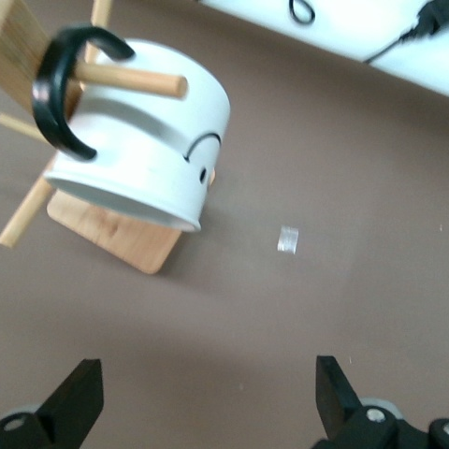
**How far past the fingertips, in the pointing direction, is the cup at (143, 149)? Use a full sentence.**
The fingertips would draw even with the cup at (143, 149) after a forward move of 1.2 inches.

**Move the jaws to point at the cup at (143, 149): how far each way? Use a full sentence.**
To center the cup at (143, 149) on the tool axis, the gripper moves 1.4 inches left and 4.0 inches up.

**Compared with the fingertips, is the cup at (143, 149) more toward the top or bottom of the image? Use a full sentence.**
The cup at (143, 149) is closer to the top edge than the fingertips.

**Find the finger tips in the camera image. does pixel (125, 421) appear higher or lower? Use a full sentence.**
Pixel (125, 421) is lower in the camera image.

